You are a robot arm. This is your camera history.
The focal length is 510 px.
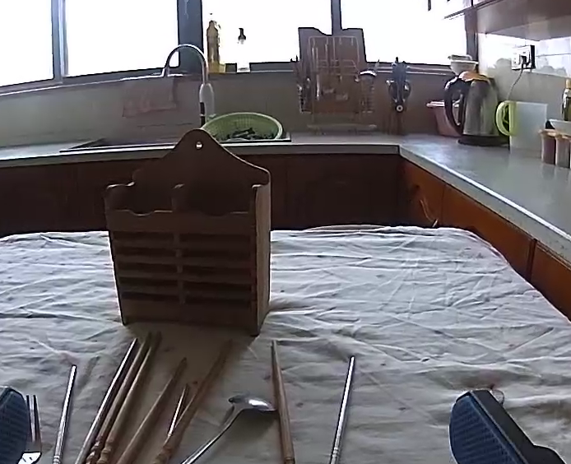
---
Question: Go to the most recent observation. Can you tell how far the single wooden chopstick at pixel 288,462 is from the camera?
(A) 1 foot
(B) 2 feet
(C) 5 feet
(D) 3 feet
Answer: A

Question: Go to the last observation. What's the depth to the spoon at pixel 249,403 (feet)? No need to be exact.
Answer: 1 foot

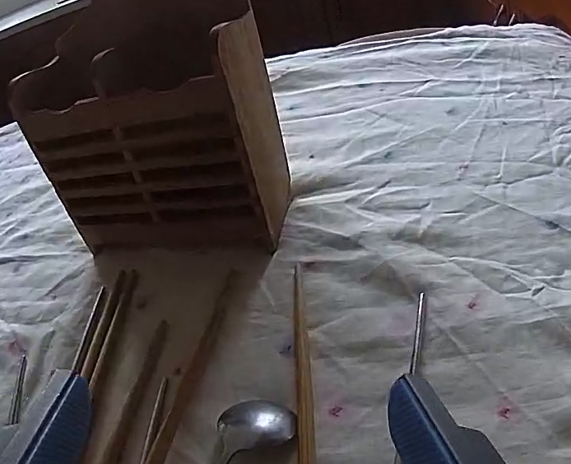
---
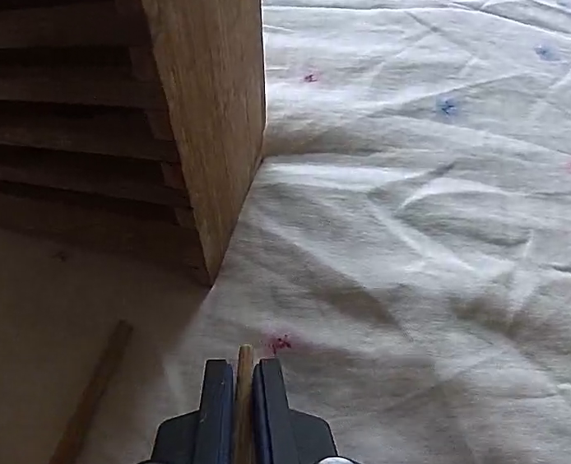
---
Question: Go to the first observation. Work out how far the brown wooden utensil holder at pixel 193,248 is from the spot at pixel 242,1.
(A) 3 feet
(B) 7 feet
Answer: B

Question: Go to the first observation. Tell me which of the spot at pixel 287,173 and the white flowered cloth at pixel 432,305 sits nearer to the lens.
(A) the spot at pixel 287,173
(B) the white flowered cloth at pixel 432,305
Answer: B

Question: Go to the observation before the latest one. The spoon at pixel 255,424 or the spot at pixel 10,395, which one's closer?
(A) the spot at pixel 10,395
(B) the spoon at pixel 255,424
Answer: B

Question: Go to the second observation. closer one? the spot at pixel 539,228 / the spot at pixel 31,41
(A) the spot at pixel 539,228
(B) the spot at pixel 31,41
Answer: A

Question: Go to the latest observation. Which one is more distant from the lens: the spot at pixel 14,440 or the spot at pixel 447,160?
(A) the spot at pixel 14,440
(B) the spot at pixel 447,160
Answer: B

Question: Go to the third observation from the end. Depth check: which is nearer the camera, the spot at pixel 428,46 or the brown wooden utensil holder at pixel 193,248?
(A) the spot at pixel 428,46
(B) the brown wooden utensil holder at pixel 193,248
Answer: B

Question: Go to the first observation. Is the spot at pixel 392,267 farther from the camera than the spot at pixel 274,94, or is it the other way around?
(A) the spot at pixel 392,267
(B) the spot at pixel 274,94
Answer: B

